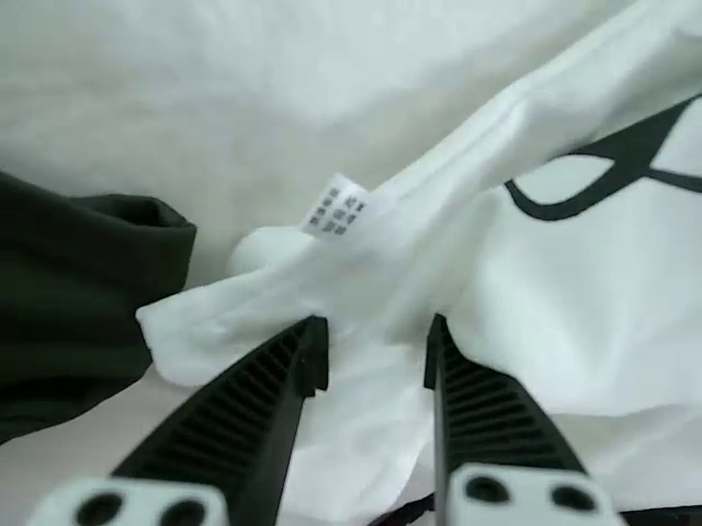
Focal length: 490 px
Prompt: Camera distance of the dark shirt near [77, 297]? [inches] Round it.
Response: 5 in

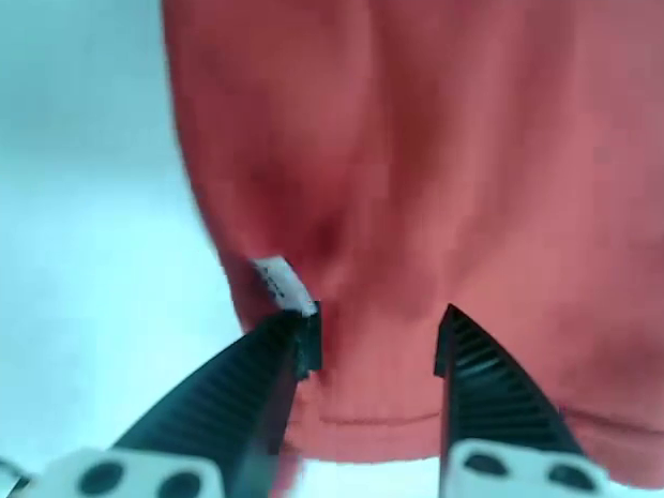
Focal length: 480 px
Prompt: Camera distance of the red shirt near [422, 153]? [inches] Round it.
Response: 5 in

